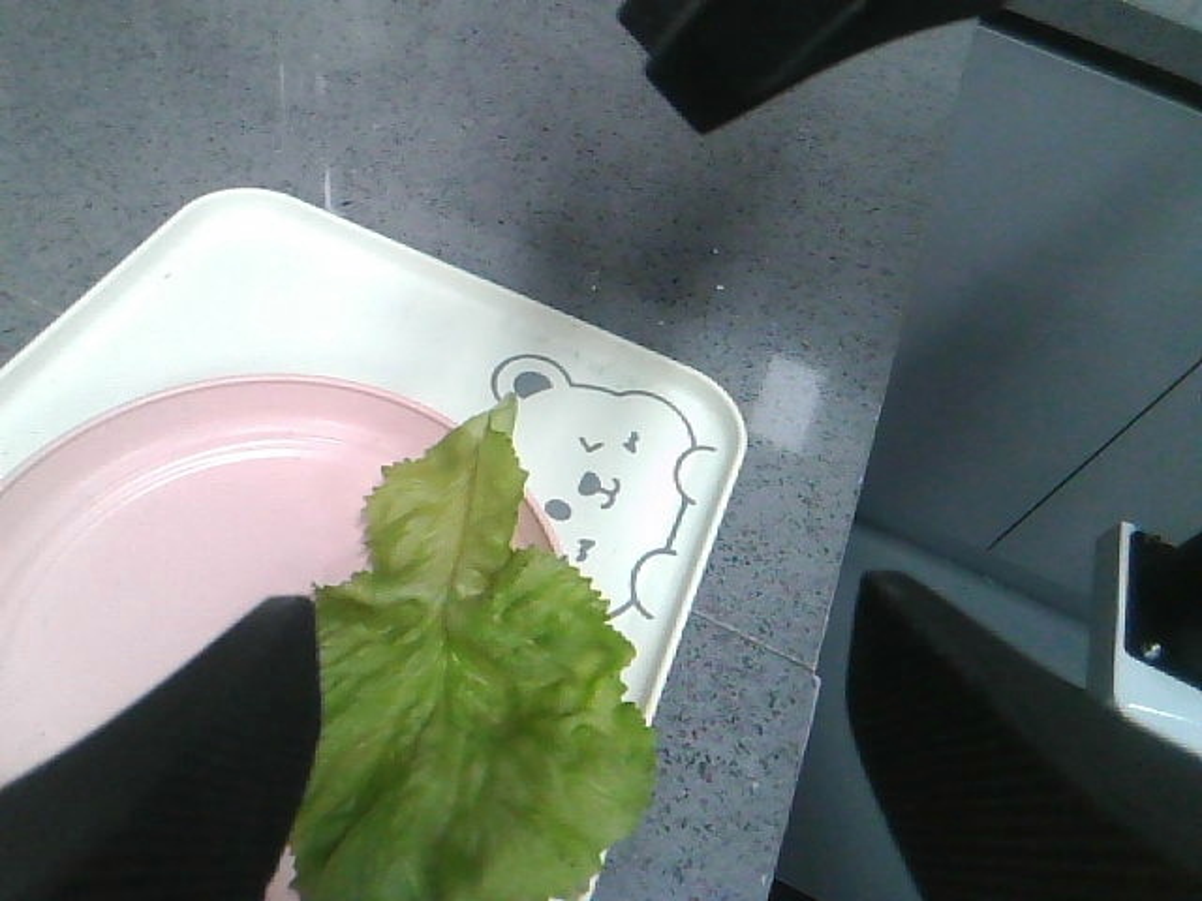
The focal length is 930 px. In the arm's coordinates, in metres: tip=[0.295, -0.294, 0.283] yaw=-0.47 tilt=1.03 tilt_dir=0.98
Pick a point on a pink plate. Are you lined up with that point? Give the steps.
Pink plate: at (207, 498)
Where the gripper would land, going straight down: (445, 880)
Offset right in the image ≈ -0.091 m
Offset up in the image ≈ 0.126 m
Image right, in the arm's axes = (cos(yaw), sin(yaw)) = (cos(-0.47), sin(-0.47)) = (0.892, -0.453)
Image up, in the arm's axes = (-sin(yaw), cos(yaw)) = (0.453, 0.892)
Move = offset right × image right + offset up × image up = -0.091 × (0.892, -0.453) + 0.126 × (0.453, 0.892) = (-0.024, 0.154) m
Target = tip + move = (0.295, -0.294) + (-0.024, 0.154) = (0.271, -0.140) m
Length of the move = √((-0.024)² + 0.154²) = 0.156 m
Lined up (within 0.02 m)? 0.156 ≥ 0.02, so no
